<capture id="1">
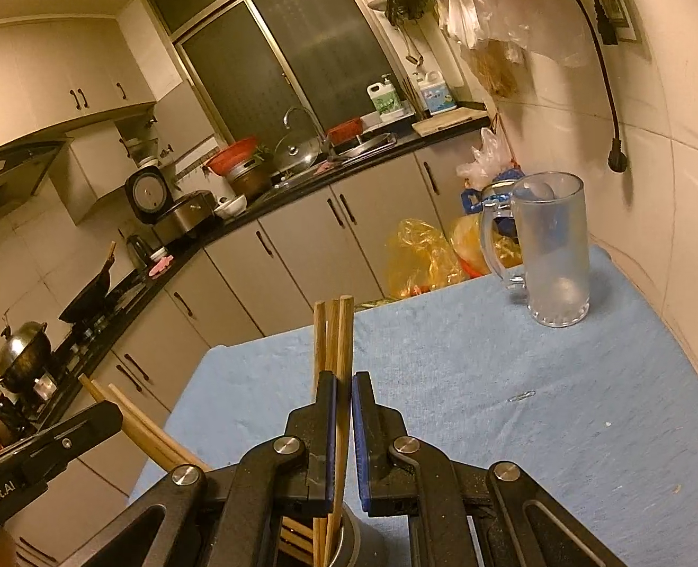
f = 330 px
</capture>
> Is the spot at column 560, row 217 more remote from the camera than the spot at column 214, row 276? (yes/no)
no
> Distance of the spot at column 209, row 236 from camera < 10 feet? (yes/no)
yes
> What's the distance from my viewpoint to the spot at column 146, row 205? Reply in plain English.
About 4.8 feet from the camera.
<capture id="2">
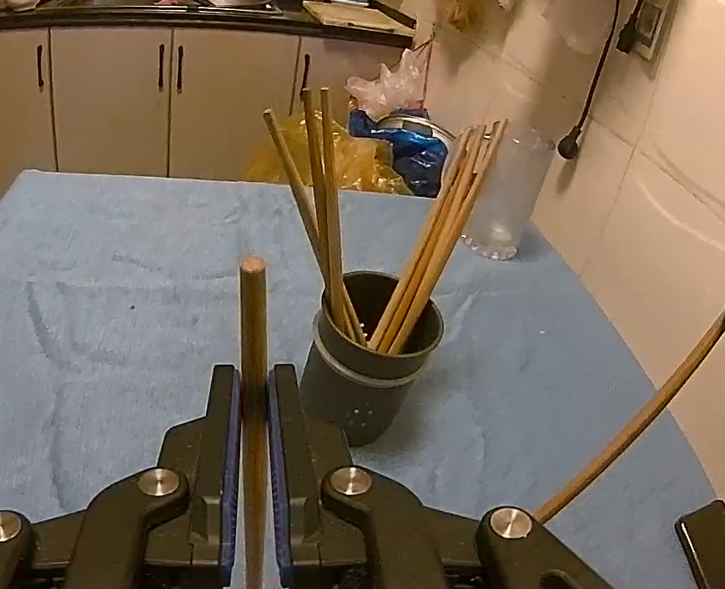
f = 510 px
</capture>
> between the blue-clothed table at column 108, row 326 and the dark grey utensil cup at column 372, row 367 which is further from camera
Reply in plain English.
Farther: the blue-clothed table
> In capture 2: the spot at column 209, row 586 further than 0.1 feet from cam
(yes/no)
yes
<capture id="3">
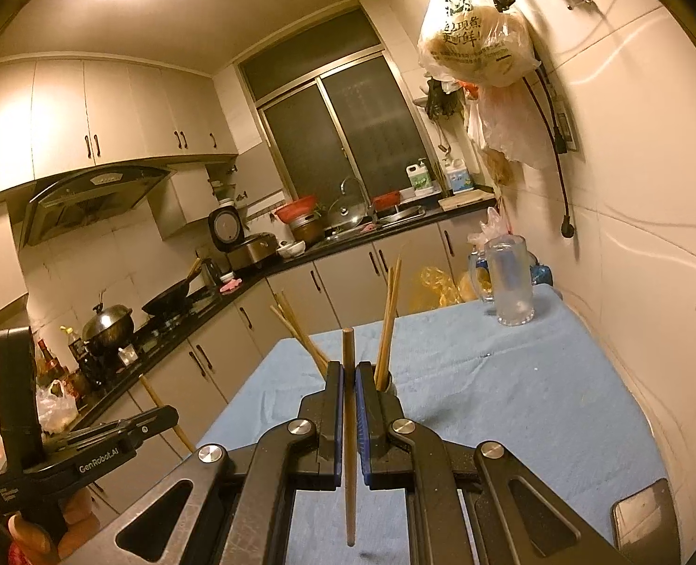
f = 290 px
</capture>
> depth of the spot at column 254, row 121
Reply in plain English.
Looks like 6.4 feet.
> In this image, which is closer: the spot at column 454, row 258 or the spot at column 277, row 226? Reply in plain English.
I'd say the spot at column 454, row 258.
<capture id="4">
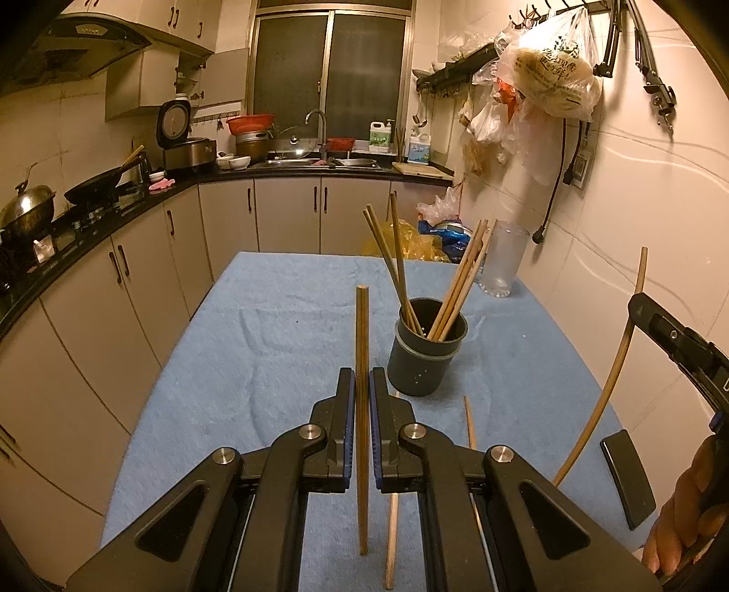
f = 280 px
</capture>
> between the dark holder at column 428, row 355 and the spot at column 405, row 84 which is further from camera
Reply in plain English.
The spot at column 405, row 84, I'd say.
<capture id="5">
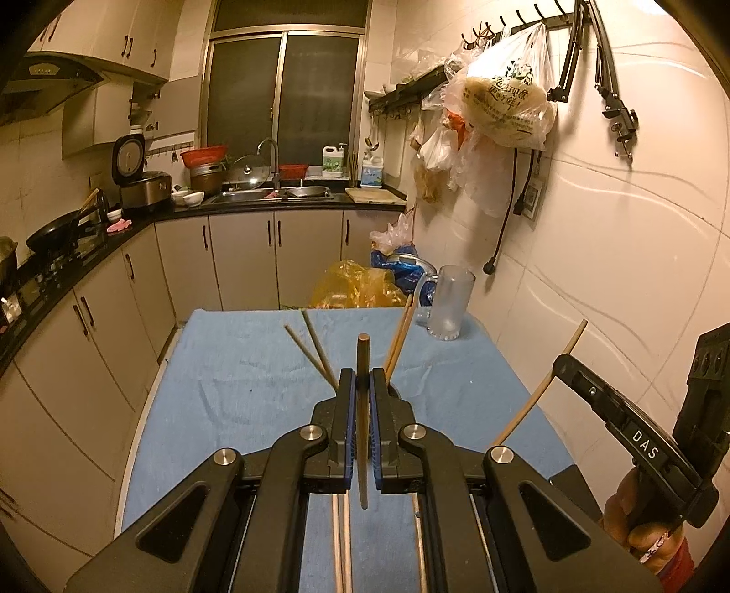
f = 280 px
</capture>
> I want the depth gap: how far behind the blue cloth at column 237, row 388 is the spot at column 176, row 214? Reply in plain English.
It's 2.6 feet farther away.
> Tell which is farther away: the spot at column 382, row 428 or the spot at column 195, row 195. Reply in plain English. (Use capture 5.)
The spot at column 195, row 195.
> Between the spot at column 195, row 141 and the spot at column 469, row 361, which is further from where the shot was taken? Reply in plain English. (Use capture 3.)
The spot at column 195, row 141 is deeper.
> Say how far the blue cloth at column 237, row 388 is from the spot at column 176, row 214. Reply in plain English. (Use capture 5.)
That's roughly 4.2 feet.
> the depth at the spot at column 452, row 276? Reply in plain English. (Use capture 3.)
Somewhere near 5.0 feet.
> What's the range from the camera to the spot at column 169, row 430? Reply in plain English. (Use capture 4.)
The camera is 0.8 feet from the spot at column 169, row 430.
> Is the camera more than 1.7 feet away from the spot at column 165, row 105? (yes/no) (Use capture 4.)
yes
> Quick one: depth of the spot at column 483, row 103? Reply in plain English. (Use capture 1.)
It's roughly 3.4 feet from the lens.
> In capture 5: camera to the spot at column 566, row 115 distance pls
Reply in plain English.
I'd say 1.3 feet.
